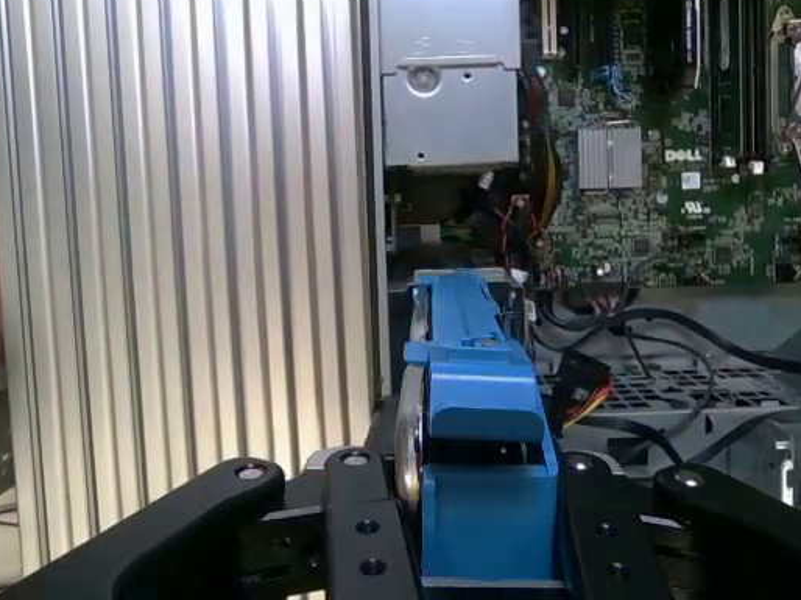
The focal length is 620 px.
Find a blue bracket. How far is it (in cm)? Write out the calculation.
Position in the image: (488, 515)
Endpoints: (428, 432), (546, 421)
Apparent size = √((546 - 428)² + (432 - 421)²) = 119 px
Real size ≈ 2.0 cm
Distance from the camera = focal length · real size / apparent size = 620 · 2.0 / 119 = 10.4 cm
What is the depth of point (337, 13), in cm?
46.3
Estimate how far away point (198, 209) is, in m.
0.47
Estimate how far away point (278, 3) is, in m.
0.46
